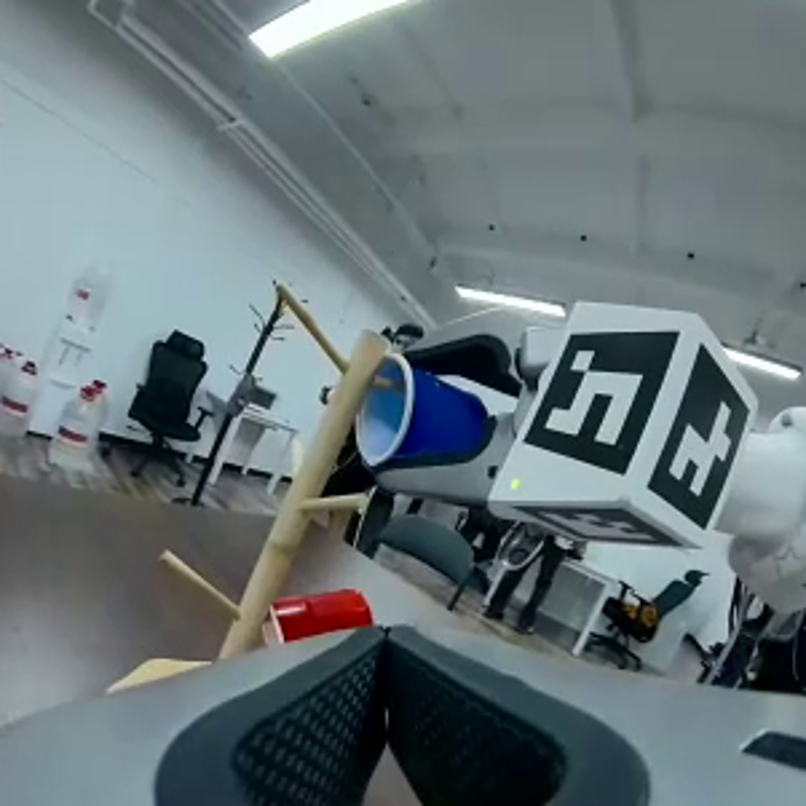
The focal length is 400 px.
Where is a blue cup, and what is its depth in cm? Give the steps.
Pixel: (411, 416)
Opposite edges: (401, 461), (443, 384)
Apparent span = √((443 − 401)² + (461 − 384)²) = 88 px
True span ≈ 5.3 cm
Distance = focal length × true span / apparent span = 400 × 5.3 / 88 = 24.1 cm
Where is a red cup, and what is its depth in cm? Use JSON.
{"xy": [298, 617], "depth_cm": 26.1}
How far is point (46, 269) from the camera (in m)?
2.201
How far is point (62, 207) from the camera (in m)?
2.140
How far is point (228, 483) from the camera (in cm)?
351.1
